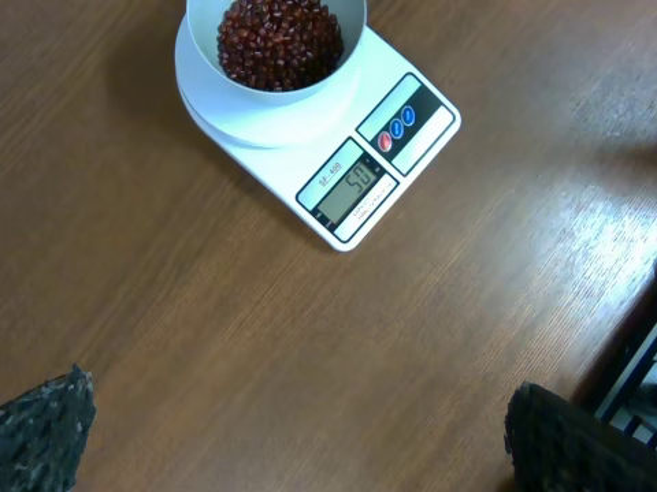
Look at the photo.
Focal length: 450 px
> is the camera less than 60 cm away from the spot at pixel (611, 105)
yes
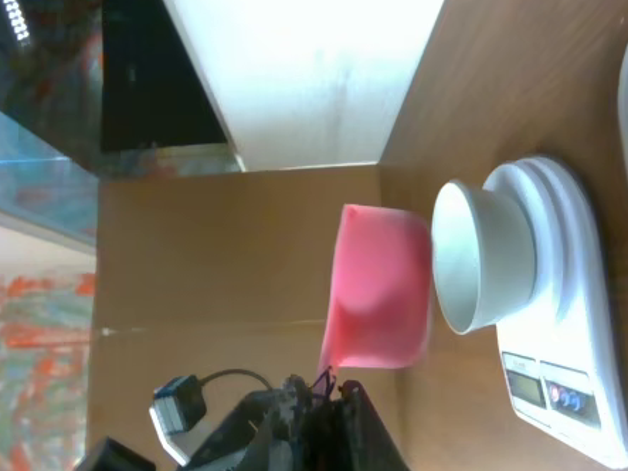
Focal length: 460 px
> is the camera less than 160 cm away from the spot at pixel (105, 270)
yes
